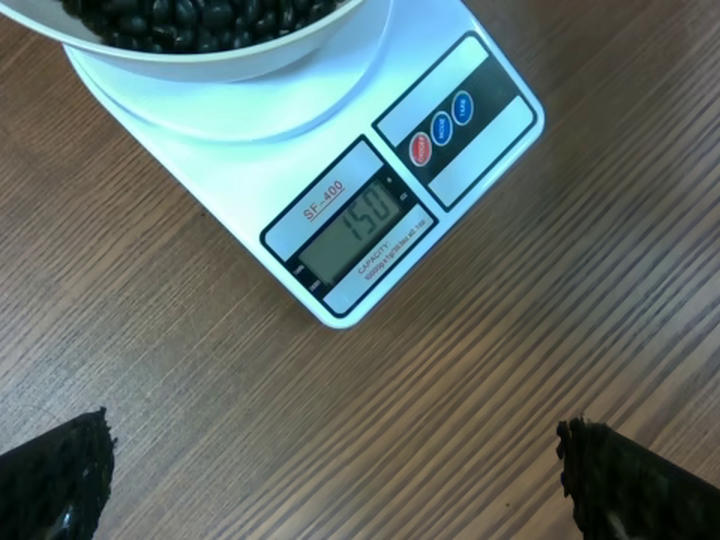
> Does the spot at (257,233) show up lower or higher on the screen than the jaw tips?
Higher
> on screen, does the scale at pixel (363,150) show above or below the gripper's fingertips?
Above
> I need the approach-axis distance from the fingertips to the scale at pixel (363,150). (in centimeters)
Roughly 15.4 cm
